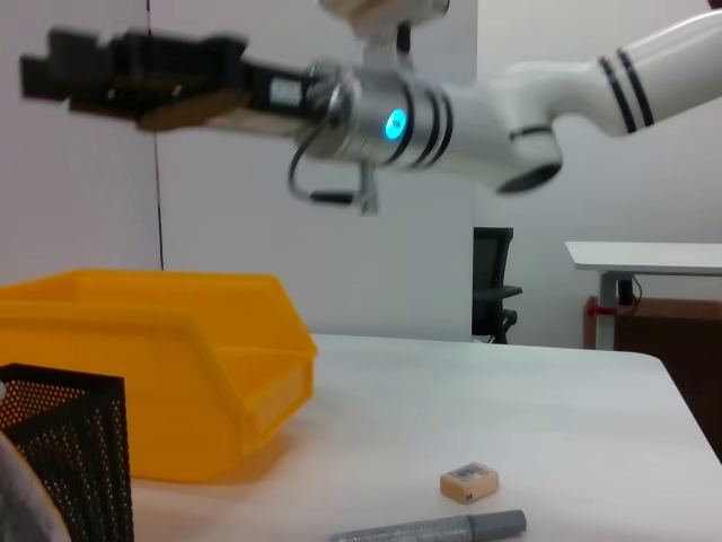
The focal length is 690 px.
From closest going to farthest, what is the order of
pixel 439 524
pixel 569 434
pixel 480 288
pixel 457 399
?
pixel 439 524 < pixel 569 434 < pixel 457 399 < pixel 480 288

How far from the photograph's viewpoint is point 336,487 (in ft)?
1.49

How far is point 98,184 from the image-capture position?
2.524 feet

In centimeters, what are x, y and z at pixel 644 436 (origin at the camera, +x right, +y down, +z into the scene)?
(22.2, 12.4, 52.9)

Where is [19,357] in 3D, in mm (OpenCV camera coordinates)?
(-223, 56, 465)

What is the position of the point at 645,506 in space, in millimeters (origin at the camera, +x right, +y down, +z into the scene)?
(179, 142, 425)

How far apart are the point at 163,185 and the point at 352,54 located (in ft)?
0.96

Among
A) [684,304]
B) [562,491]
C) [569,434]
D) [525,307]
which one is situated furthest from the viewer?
[525,307]

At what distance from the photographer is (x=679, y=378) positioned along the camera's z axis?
2235 mm

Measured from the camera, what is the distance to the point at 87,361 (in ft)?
1.48

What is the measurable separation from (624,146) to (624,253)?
60.1 centimetres

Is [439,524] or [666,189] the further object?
[666,189]

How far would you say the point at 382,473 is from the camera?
18.63 inches

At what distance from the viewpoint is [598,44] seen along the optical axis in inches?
101.57

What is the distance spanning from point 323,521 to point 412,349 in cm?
38.6

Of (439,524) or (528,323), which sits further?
(528,323)

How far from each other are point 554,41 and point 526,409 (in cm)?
233.4

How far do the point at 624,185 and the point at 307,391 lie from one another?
2.40 m

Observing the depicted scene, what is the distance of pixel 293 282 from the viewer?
875mm

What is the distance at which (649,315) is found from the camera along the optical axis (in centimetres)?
224.4

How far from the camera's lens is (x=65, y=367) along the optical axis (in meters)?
0.46

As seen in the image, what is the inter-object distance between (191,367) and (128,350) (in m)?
0.04

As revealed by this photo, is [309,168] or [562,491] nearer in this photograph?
[562,491]
